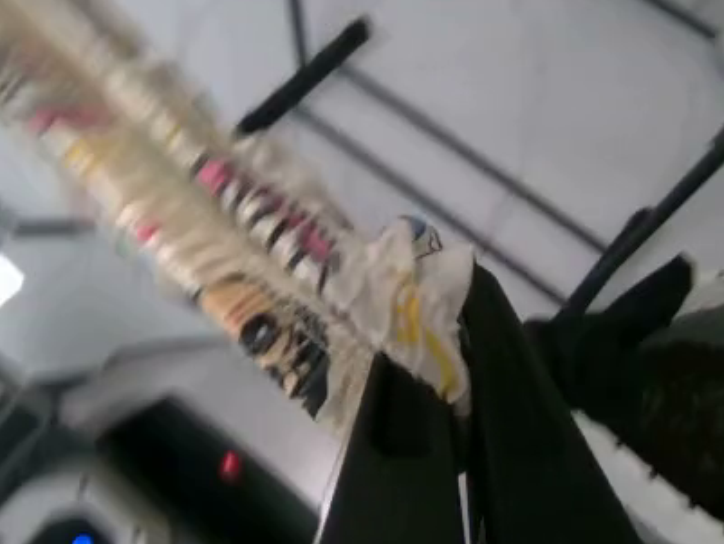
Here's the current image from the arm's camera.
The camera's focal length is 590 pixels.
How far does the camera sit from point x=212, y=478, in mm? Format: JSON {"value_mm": 720}
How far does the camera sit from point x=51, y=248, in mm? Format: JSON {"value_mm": 1119}
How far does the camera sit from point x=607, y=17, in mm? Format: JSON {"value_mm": 1334}
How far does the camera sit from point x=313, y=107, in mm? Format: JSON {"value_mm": 1244}
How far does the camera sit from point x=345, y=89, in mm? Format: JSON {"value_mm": 1259}
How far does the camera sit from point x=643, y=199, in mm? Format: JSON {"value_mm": 1160}
